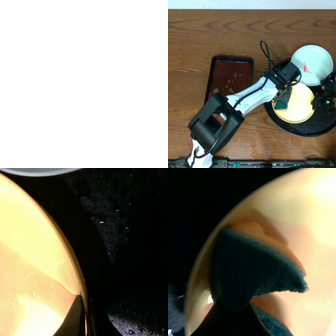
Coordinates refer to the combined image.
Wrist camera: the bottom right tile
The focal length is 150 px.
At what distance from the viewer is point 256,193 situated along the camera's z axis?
91mm

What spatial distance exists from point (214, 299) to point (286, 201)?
0.255ft

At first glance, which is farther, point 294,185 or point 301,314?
point 301,314

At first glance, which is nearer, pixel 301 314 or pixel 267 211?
pixel 267 211

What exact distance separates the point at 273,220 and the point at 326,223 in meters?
0.038

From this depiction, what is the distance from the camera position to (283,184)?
0.307ft

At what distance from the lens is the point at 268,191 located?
0.304ft

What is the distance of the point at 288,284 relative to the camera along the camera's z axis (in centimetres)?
10.7

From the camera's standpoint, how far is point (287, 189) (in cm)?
9.5

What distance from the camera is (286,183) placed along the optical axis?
0.094 meters

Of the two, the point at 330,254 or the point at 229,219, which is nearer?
the point at 229,219

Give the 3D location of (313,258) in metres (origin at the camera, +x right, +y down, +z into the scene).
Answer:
(0.044, 0.005, 0.116)

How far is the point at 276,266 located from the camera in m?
0.099

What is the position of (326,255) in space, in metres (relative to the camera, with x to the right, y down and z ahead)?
(0.053, 0.003, 0.118)

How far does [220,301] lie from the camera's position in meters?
0.083

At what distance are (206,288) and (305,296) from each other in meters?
0.078

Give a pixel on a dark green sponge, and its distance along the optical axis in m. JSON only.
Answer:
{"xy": [254, 275], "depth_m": 0.088}

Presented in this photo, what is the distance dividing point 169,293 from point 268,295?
0.070 metres
